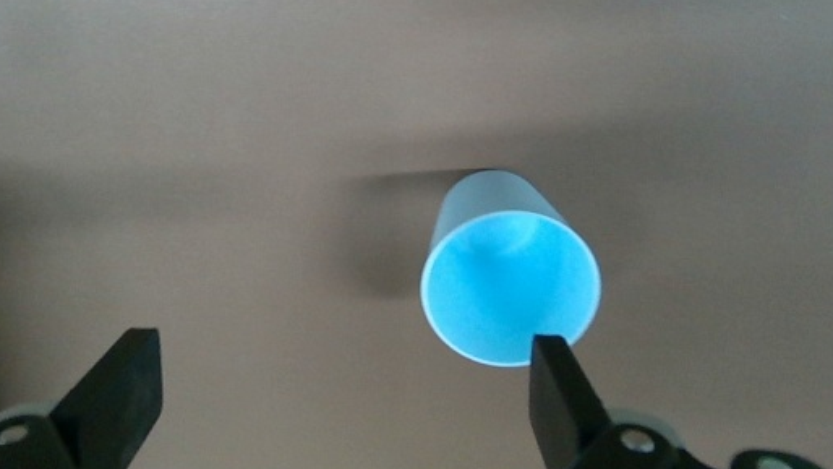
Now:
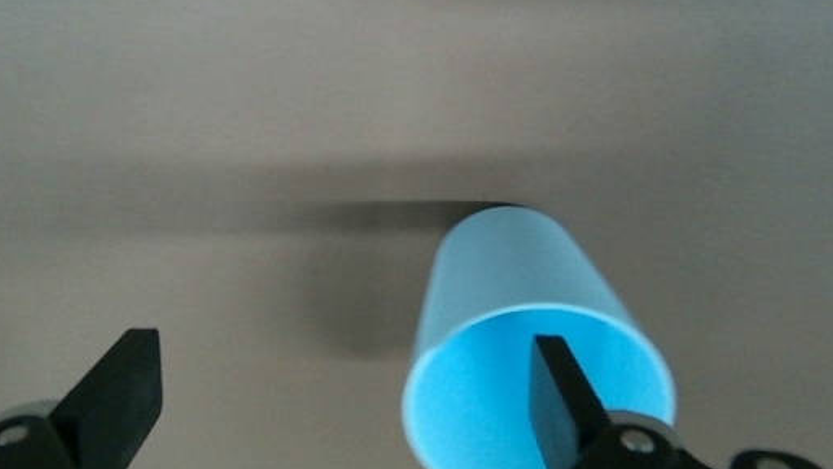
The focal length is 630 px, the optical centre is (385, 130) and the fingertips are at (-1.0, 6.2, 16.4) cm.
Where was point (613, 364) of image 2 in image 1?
[564, 269]
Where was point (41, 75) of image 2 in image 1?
[150, 95]
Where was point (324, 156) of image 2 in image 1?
[355, 142]
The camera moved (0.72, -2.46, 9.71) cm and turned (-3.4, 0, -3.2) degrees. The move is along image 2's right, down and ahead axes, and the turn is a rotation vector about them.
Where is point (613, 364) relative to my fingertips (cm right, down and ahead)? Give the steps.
Match in image 1: (564, 269)
Lens distortion: small
Without the rotation = (564, 269) rotated by (3.4, 0, 3.2) degrees = (555, 240)
Disparity in y = 240 − 364 = -124 px
Pixels from centre = 240 − 130 = 110 px
Depth = (focal length × move down − pixels from centre × move ahead) ÷ disparity = (630 × (-2.46) − 110 × 9.71) ÷ (-124) = (-1549.8 − 1068.1) ÷ (-124) = -2617.9 ÷ (-124) = 21.1 cm
Right of the camera = (x − centre x) × depth ÷ focal length = (613 − 385) × 21.1 ÷ 630 = 7.6 cm
Down from the camera = (y − centre y) × depth ÷ focal length = (364 − 130) × 21.1 ÷ 630 = 7.8 cm
From the fingertips = (right, down, depth) − fingertips = (7.6, 7.8, 21.1) − (-1.0, 6.2, 16.4) = (8.6, 1.6, 4.7) cm
Between the fingers? no
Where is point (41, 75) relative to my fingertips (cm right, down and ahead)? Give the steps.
Match in image 1: (150, 95)
Lens distortion: small
Without the rotation = (150, 95) rotated by (3.4, 0, 3.2) degrees = (152, 44)
Disparity in x = 152 − 41 = 111 px
Pixels from centre = 152 − 385 = -233 px
Depth = (focal length × move right − pixels from centre × move ahead) ÷ disparity = (630 × 0.72 − (-233) × 9.71) ÷ 111 = (453.6 − (-2262.43)) ÷ 111 = 2716.03 ÷ 111 = 24.5 cm
Right of the camera ≈ -13.6 cm
Down from the camera ≈ -2.1 cm
From the fingertips = (right, down, depth) − fingertips = (-13.6, -2.1, 24.5) − (-1.0, 6.2, 16.4) = (-12.6, -8.3, 8.1) cm
Between the fingers? no
